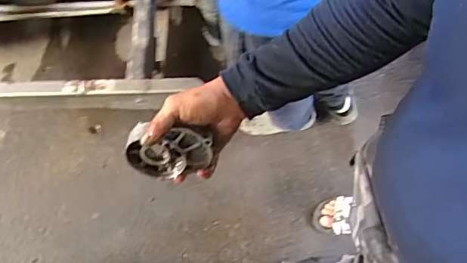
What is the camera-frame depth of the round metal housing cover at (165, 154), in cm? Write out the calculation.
Opposite edges: (124, 148), (213, 154)
True size parallel to the image plane: about 11.7 cm
Apparent size = sqrt((213 - 124)^2 + (154 - 148)^2) = 89 px
Focal length: about 450 px
Depth = focal length * true size / apparent size = 450 * 11.7 / 89 = 59.2 cm
